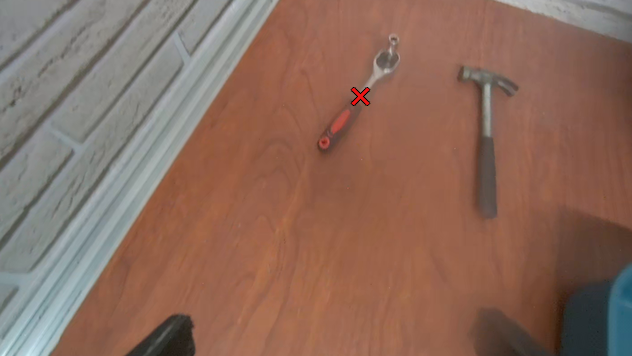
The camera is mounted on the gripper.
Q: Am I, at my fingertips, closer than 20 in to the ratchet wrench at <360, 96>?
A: Yes.
